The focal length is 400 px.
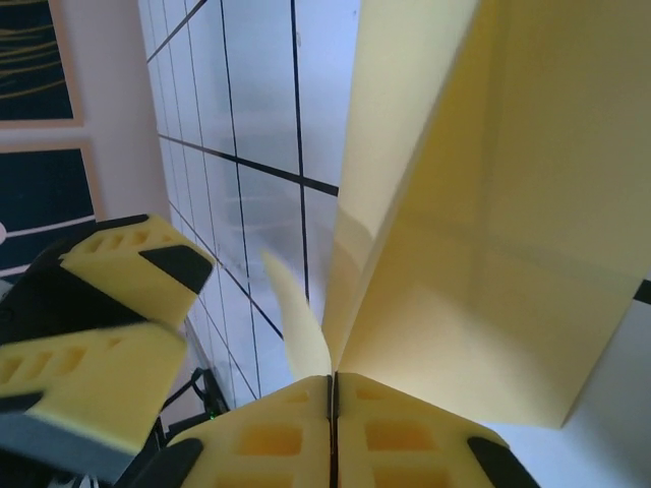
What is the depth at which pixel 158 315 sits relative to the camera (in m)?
0.178

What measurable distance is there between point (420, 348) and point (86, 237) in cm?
14.6

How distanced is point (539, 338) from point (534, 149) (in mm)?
39

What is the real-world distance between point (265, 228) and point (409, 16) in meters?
0.152

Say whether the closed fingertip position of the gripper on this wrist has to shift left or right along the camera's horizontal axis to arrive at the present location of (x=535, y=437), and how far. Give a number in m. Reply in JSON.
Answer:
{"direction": "right", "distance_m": 0.046}

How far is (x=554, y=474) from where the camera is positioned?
3.49 inches

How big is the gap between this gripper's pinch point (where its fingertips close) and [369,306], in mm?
54

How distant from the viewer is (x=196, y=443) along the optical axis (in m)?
0.063

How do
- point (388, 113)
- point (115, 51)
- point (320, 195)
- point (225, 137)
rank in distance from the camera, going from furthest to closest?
1. point (115, 51)
2. point (225, 137)
3. point (320, 195)
4. point (388, 113)

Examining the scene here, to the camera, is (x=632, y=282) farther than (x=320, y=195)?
No

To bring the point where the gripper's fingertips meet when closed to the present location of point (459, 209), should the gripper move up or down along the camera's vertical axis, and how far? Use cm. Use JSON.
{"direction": "up", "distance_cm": 4.4}

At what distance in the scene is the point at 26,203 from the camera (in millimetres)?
586

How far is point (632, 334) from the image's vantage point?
0.227ft

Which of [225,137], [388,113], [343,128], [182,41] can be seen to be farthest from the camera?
[182,41]

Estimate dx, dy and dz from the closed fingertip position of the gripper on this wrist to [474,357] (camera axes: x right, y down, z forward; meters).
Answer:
(0.036, -0.006, 0.010)

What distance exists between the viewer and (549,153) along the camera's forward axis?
0.250ft

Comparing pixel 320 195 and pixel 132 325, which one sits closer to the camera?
pixel 132 325

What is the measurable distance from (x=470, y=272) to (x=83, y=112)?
2.151 ft

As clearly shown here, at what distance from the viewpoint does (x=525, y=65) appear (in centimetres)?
7.7

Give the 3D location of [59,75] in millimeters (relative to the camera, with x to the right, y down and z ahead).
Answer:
(-375, -244, 561)

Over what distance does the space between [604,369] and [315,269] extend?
122mm

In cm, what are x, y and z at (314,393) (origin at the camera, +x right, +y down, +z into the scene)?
(-0.2, 2.9, 7.8)

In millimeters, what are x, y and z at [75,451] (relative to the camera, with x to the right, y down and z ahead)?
(-79, 65, 126)

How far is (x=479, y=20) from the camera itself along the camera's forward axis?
8.4 cm

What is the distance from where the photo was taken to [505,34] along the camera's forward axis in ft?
0.261

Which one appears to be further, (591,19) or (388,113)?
(388,113)

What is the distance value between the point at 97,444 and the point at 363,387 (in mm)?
93
